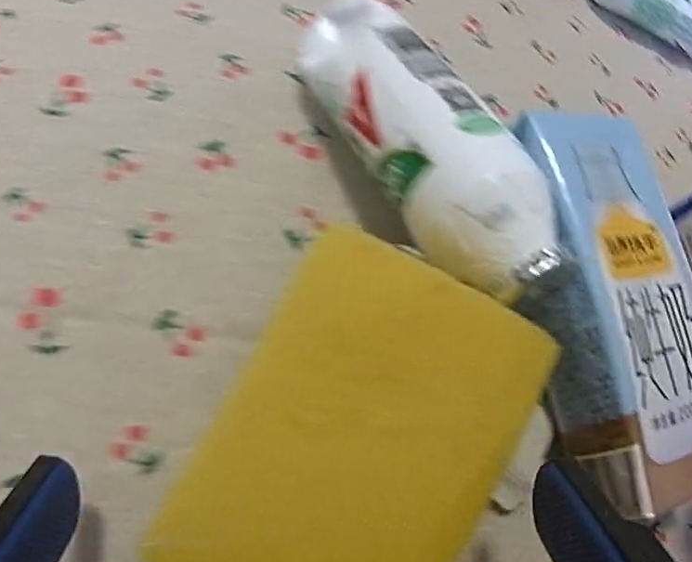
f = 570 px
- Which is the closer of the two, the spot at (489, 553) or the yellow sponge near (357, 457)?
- the yellow sponge near (357, 457)
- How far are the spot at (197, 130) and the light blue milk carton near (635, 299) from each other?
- approximately 14.1 centimeters
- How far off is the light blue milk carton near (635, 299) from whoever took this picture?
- approximately 14.3 centimeters
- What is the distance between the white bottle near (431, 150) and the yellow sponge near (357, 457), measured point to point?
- approximately 7.7 centimeters
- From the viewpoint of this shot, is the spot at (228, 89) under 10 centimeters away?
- nope
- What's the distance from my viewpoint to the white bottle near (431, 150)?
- approximately 14.0 centimeters
